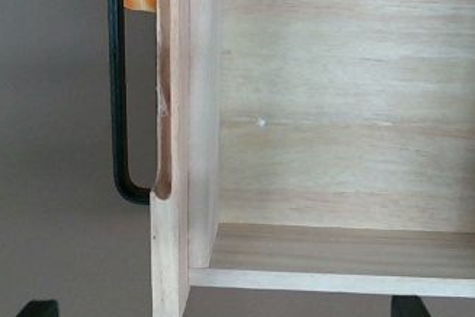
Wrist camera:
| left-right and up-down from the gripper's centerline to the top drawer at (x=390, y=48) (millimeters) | 102 right, 49 up |
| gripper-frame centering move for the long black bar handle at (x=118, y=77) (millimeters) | 79 left, 34 up |
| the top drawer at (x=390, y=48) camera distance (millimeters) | 398 |
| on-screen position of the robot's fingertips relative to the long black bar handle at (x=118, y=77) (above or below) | below |
